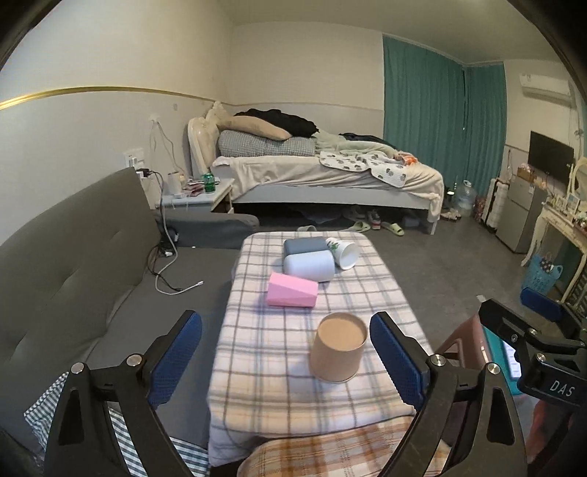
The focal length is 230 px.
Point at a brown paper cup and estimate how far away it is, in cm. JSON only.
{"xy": [341, 335], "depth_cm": 29.9}
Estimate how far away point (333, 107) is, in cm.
261.8
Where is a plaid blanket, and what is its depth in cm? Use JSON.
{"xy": [263, 393], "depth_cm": 29.6}
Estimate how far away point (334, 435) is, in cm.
22.9
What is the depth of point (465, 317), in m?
0.979
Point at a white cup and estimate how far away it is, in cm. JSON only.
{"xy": [345, 250], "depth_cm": 54.6}
